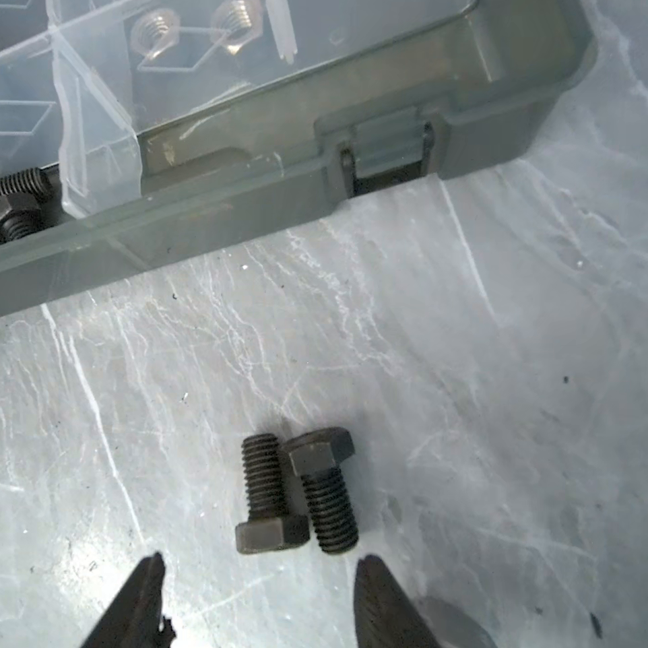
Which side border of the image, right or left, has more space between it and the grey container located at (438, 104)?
left
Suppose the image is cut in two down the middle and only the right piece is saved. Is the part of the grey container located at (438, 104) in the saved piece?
yes
